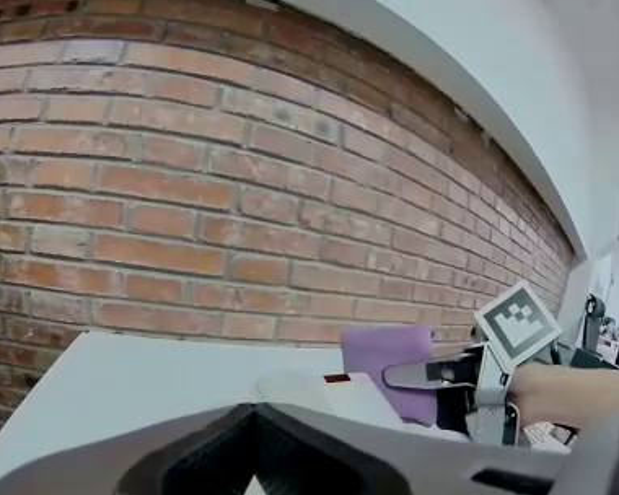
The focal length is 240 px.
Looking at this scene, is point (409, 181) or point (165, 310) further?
point (409, 181)

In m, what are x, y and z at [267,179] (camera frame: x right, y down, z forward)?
(-0.073, -0.125, 0.446)

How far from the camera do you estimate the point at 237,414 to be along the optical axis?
8.5 centimetres

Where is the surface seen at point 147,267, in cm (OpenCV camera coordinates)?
(-27.3, 2.9, 35.7)

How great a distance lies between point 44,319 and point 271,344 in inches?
17.85

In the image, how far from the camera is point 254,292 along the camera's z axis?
0.45m

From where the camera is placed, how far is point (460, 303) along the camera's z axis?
0.78 meters

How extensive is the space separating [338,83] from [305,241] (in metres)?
0.35

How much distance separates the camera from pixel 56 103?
10.11 inches

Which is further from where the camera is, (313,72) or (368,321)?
(368,321)

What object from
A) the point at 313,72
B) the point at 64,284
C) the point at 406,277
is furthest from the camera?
the point at 406,277

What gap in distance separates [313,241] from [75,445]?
1.581 ft

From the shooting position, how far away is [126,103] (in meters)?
0.32

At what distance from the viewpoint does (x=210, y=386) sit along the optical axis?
0.944 feet

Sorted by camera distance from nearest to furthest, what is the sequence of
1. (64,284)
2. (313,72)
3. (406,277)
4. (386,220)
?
(64,284) → (313,72) → (386,220) → (406,277)

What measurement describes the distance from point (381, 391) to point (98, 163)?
0.54 meters

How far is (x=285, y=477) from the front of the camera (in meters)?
0.07

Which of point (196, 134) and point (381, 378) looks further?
point (196, 134)

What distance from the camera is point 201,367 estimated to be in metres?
0.33

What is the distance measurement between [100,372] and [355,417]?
0.33 metres

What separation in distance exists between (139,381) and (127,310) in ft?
0.52

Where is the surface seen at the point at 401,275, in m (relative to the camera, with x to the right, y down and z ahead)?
(0.234, 0.068, 0.626)

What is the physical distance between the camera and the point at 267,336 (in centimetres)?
47.4
